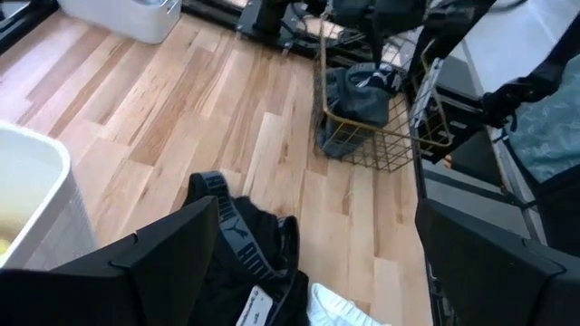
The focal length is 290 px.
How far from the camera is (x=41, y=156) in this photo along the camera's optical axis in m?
0.19

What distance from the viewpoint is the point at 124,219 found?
378 millimetres

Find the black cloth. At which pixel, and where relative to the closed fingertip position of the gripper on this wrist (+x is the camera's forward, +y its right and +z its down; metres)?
(241, 263), offset (0.240, -0.070, 0.097)

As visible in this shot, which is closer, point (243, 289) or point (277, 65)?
point (243, 289)

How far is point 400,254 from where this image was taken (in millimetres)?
477

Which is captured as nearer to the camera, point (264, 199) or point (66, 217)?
point (66, 217)

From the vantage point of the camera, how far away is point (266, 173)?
1.582ft

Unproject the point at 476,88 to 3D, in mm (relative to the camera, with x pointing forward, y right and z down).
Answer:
(2916, 1849, -775)

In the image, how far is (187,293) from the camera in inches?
3.24

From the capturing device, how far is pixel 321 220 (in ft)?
1.53

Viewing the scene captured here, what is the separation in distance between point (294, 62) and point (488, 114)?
52.4 centimetres

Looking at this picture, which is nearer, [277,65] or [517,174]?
[277,65]

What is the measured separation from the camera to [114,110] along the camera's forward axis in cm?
45.7

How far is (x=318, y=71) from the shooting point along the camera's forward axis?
0.61 meters

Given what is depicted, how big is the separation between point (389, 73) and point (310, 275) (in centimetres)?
38.8

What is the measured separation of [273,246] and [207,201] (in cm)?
27.8

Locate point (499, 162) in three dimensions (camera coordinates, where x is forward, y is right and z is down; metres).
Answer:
(2.282, 1.632, -0.023)

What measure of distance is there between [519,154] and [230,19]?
2493 millimetres
